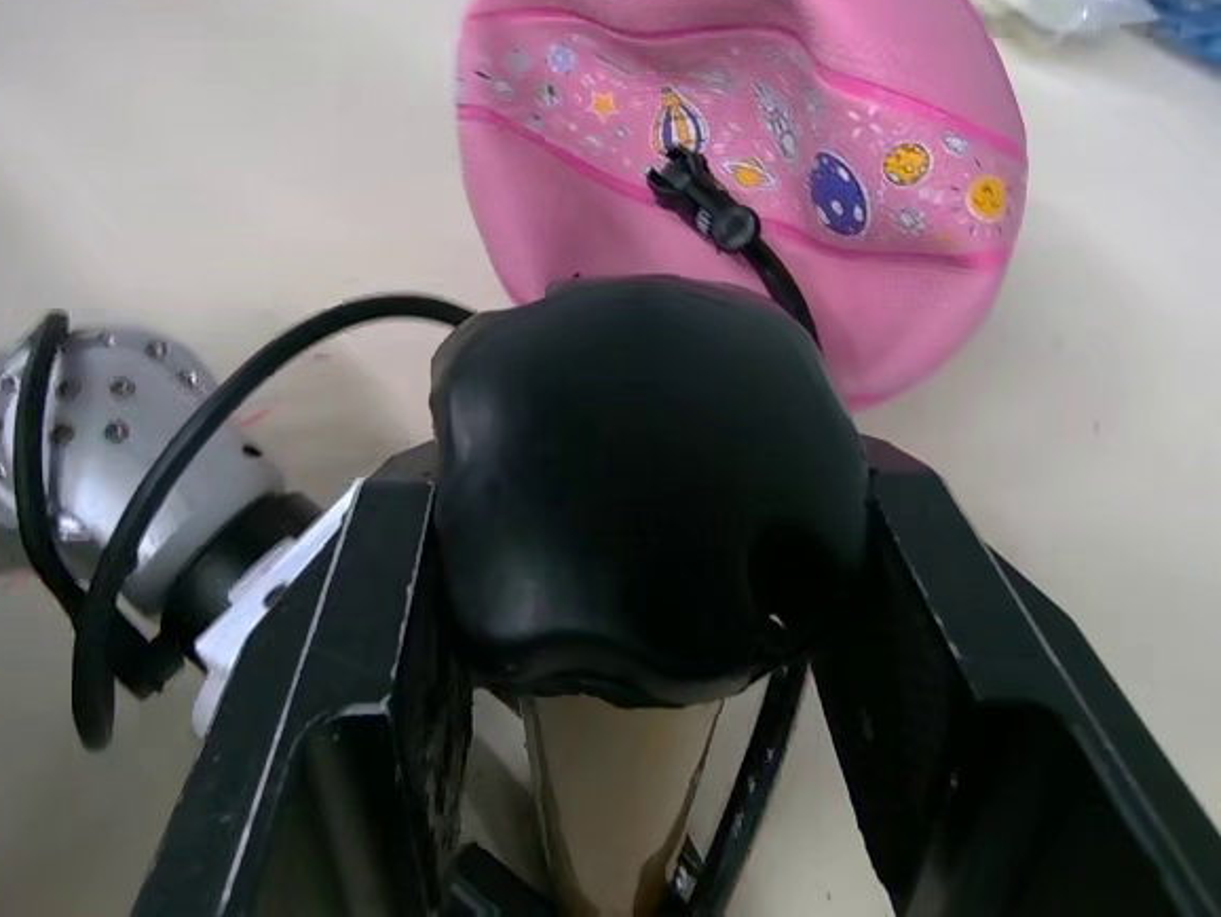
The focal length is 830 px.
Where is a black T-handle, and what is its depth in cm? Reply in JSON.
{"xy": [645, 470], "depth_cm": 6.7}
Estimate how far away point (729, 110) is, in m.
0.27
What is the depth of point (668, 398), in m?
0.07
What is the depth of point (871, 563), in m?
0.07
